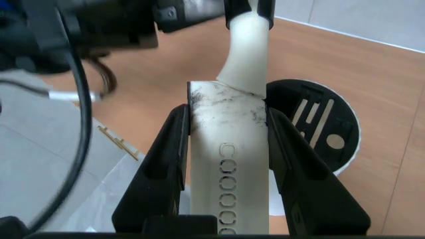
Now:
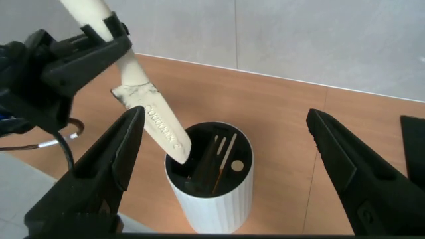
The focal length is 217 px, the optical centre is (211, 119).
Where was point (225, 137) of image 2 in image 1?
[317, 103]
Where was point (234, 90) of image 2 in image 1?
[302, 49]
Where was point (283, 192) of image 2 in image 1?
[359, 178]
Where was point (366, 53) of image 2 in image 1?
out of view
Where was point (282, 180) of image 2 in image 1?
[359, 164]
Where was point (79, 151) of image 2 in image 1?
[125, 98]
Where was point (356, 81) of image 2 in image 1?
out of view
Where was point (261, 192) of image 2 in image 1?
hidden
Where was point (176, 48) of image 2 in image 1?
out of view
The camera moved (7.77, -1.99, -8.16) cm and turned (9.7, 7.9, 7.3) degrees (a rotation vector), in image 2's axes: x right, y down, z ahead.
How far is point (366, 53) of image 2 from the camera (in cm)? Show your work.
In image 1: out of view, so can't triangulate
Estimated depth ≈ 60.6 cm
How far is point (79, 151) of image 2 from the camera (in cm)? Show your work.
In image 1: (125, 98)
Lens distortion: small
Corrected for the turn = (125, 98) rotated by (-9.7, -7.9, -7.3) degrees = (88, 149)
Parallax in x = 88 - 79 = 9 px, too small to triangulate
Estimated depth ≈ 66.5 cm
